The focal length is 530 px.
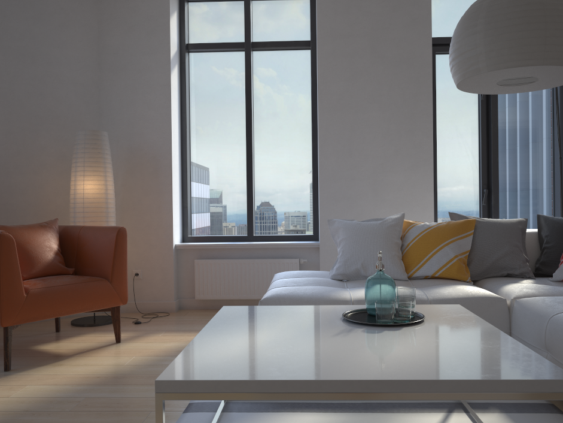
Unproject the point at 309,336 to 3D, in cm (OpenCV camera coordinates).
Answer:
(10, 44, 185)

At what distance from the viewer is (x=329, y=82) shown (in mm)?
4658

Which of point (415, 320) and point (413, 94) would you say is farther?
point (413, 94)

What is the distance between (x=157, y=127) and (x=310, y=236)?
5.64ft

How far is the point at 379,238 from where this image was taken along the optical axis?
3476 mm

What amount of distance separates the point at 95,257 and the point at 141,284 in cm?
115

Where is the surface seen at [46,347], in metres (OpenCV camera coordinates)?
(-1.56, 0.90, 3.56)

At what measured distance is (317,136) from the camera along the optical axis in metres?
5.00

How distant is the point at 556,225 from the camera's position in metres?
3.53

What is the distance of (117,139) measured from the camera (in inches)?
187

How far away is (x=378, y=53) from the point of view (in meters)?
4.64

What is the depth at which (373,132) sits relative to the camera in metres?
4.64

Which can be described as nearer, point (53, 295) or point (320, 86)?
point (53, 295)

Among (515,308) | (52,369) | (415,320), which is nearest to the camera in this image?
(415,320)

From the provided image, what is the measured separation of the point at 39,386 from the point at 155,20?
328 cm

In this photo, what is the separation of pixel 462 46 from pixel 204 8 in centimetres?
349

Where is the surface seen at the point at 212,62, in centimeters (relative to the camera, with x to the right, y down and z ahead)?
(-67, -145, 519)

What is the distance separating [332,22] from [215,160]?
66.3 inches

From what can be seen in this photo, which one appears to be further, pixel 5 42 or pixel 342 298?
pixel 5 42

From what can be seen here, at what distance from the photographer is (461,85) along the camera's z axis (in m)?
2.49

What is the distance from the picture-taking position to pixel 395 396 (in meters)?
1.36

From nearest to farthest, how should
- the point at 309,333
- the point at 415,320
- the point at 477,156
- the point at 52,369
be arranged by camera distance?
the point at 309,333, the point at 415,320, the point at 52,369, the point at 477,156

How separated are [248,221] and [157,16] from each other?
2012mm
